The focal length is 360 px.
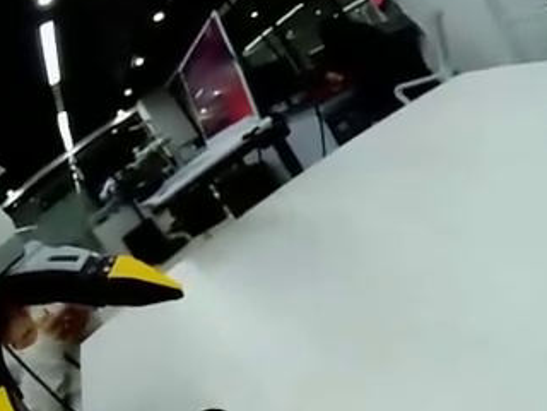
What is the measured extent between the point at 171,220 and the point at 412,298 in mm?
3059

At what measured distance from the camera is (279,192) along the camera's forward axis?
24.77 inches

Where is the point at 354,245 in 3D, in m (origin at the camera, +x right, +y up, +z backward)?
(0.074, -0.035, -0.324)

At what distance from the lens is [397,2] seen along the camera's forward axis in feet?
6.037

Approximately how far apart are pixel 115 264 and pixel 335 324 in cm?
15.2

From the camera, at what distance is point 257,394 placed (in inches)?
8.13

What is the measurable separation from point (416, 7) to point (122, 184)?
9.153 ft

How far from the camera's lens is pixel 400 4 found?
1824 mm

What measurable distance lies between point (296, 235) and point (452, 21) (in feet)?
6.206

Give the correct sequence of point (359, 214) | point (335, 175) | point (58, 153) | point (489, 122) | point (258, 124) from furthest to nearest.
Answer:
point (58, 153) > point (258, 124) > point (335, 175) > point (489, 122) > point (359, 214)

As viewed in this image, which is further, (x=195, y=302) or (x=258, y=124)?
(x=258, y=124)

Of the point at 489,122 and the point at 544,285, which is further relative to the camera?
the point at 489,122

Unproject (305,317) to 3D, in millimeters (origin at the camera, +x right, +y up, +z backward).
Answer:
(24, -83, -261)

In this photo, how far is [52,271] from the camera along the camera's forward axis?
201 millimetres

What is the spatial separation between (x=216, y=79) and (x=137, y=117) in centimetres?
389.2

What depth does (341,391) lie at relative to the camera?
0.178 meters

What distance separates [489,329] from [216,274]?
32.7 cm

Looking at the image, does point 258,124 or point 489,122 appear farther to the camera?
point 258,124

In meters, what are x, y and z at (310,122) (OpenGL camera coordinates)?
(0.190, 0.432, -1.832)

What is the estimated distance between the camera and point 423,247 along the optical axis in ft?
0.879

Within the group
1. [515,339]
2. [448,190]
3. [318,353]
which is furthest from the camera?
[448,190]

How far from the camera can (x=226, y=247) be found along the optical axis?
0.503 meters

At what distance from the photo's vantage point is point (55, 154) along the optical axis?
407.4cm
